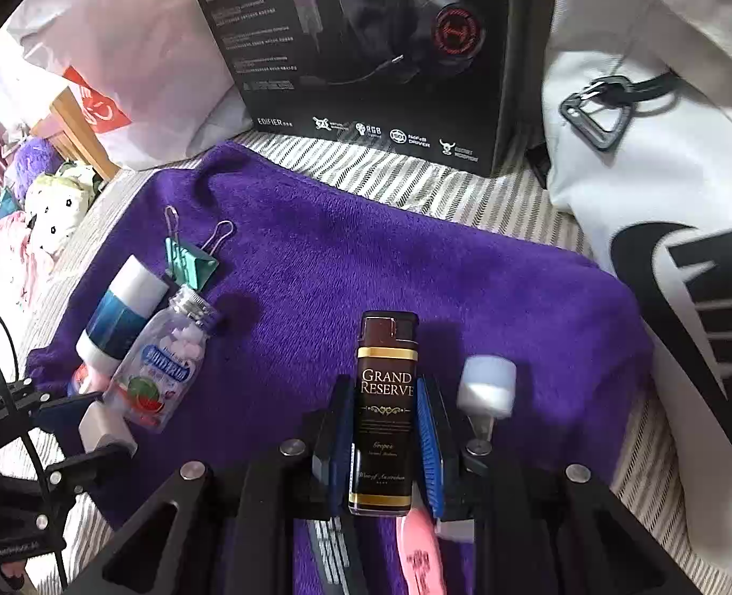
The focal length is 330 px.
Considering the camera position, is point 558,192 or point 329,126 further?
point 329,126

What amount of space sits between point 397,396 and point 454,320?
0.051 m

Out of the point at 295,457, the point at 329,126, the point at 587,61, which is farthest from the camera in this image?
the point at 329,126

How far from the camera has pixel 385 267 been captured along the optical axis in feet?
0.530

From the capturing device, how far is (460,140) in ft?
0.593

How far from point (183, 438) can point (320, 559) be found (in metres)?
0.098

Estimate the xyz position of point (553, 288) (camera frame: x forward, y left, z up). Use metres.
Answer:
(0.120, -0.077, 0.004)

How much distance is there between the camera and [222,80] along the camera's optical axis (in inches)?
8.50

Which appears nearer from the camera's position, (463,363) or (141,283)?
(463,363)

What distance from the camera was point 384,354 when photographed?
0.123 meters

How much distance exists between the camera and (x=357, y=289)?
0.548 ft

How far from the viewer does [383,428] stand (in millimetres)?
112

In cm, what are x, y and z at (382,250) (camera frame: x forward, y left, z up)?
(15.6, -0.8, 2.2)

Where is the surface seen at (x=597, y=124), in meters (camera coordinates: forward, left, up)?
(0.100, -0.098, 0.075)

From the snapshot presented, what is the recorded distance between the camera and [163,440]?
150 millimetres

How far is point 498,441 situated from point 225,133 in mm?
317

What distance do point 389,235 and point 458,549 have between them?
0.145 metres

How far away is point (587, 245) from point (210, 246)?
23.8 cm

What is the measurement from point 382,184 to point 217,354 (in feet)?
0.480

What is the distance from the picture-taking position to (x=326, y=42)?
15.2 centimetres

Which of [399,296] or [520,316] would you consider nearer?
[520,316]

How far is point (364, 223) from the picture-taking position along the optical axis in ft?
0.499

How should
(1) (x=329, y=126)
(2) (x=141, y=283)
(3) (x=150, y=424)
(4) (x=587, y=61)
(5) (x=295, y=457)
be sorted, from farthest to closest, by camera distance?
(1) (x=329, y=126), (2) (x=141, y=283), (3) (x=150, y=424), (4) (x=587, y=61), (5) (x=295, y=457)
